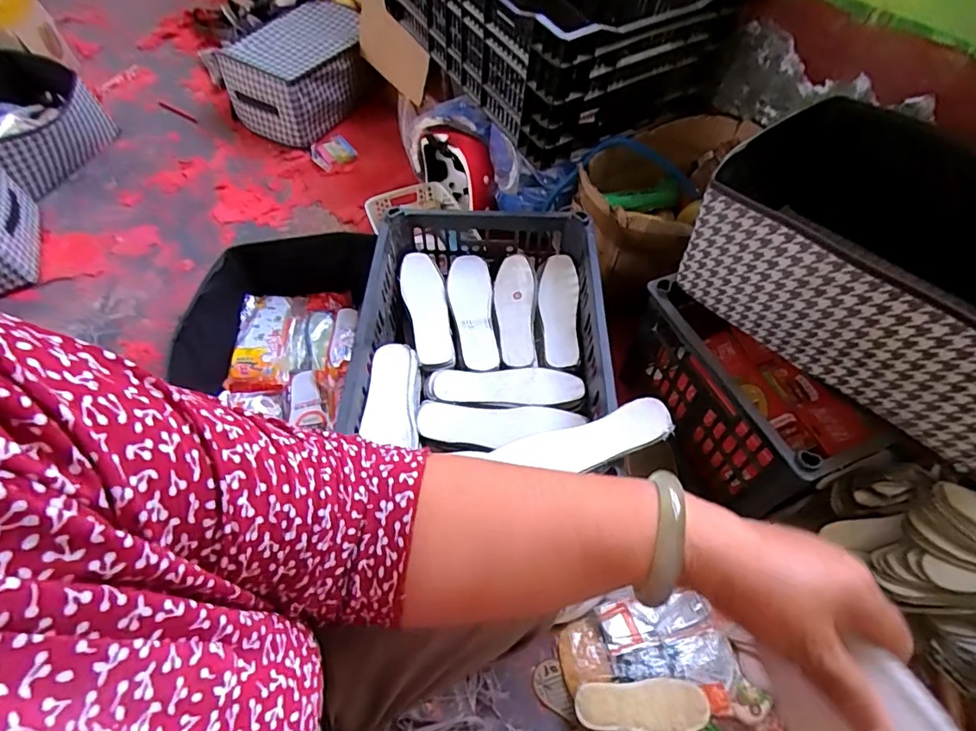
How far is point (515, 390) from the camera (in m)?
0.764
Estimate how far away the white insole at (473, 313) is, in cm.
84.0
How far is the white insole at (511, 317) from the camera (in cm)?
84.7
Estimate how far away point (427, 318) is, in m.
0.836
